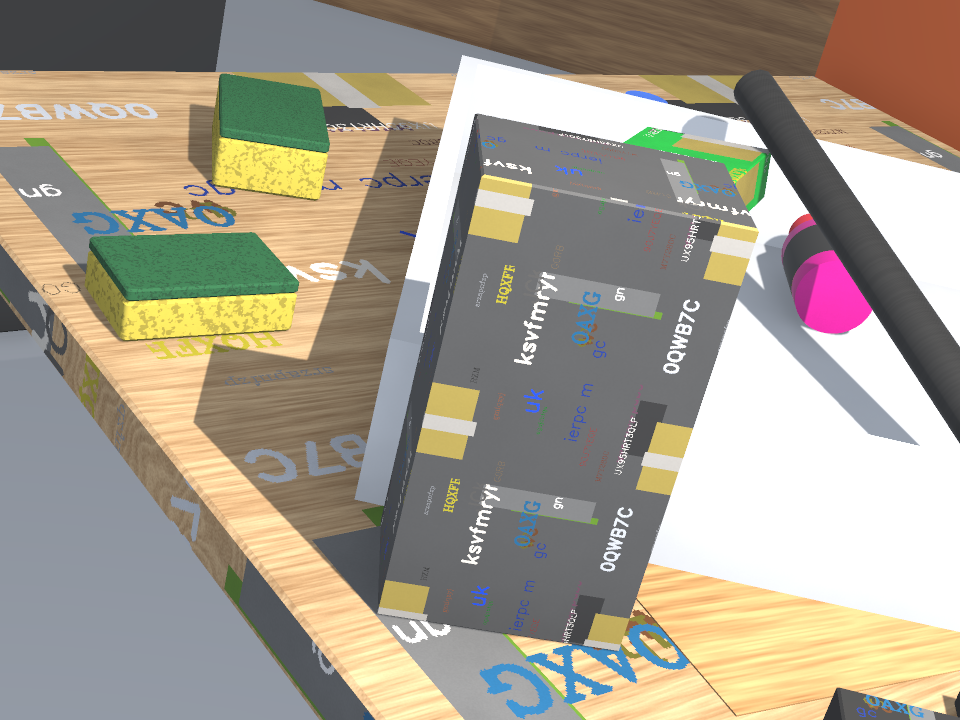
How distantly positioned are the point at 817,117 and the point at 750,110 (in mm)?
439

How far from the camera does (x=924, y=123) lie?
132.2cm

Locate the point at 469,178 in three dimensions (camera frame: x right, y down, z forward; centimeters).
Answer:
(-0.4, -6.0, 50.1)

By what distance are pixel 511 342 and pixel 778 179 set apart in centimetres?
49.4

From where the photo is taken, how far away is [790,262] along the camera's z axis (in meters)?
0.88

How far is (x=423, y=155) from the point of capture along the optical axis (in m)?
0.98

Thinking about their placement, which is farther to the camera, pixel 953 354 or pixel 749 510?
pixel 953 354

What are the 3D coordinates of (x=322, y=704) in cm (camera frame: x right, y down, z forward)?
(-5.5, 12.1, 52.9)

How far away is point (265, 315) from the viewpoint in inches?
27.96

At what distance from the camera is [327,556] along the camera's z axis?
0.57 metres

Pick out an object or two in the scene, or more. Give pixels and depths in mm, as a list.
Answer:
- box (558,381): 504 mm
- bottle (820,281): 846 mm

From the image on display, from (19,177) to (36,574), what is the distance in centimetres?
106.4

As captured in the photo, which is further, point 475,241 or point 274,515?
point 274,515

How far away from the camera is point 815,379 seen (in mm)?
802

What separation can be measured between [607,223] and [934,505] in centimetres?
20.8

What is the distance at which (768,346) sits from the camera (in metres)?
0.83

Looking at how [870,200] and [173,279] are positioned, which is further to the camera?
[870,200]

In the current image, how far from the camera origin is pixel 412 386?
568 mm
